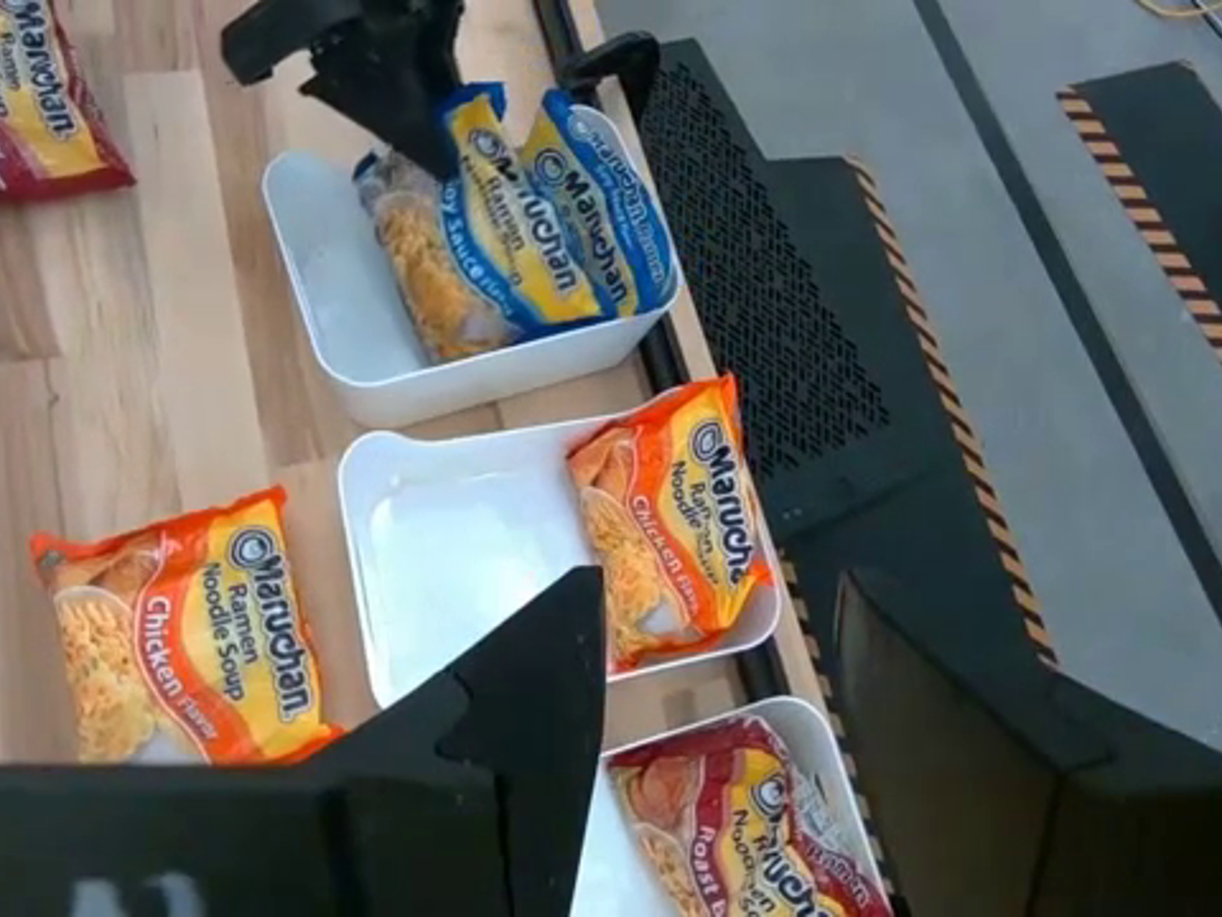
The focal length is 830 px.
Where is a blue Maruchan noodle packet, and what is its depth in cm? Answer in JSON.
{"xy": [581, 174], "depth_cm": 44.2}
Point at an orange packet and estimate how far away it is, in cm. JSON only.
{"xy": [192, 671], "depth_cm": 37.5}
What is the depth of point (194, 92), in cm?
51.2
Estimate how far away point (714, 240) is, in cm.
91.4
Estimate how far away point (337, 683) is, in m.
0.425
